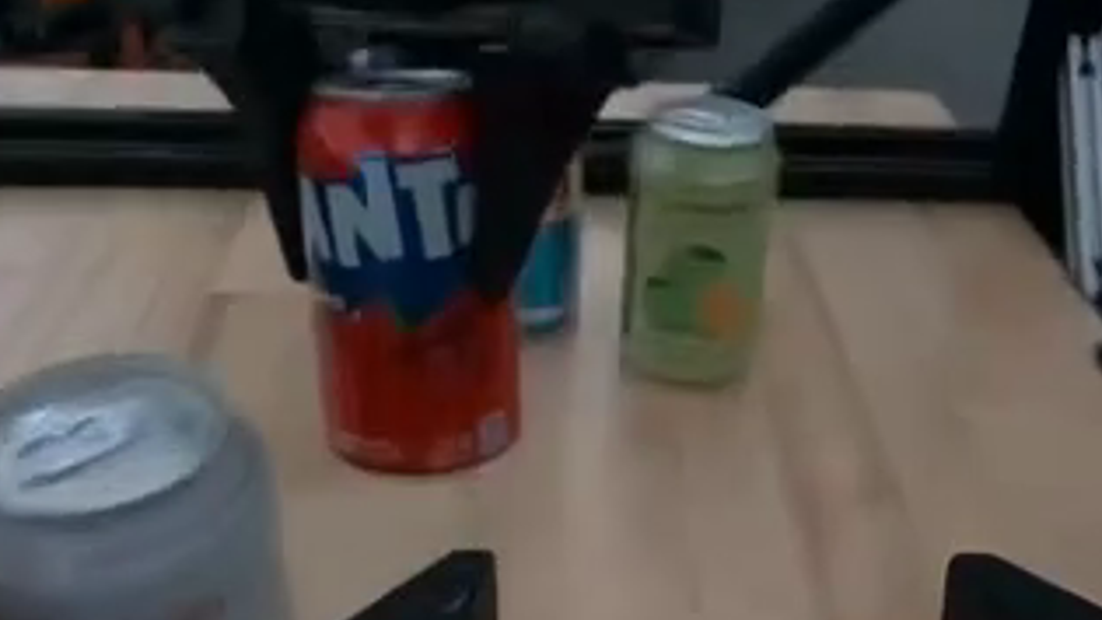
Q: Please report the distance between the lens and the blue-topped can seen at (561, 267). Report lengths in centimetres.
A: 55.6
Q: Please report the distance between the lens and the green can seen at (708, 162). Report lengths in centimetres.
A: 47.4
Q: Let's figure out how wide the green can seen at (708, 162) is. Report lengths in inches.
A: 2.4
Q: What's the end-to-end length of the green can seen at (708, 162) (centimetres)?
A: 12.9
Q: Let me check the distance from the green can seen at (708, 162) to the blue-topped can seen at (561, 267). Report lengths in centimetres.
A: 11.0
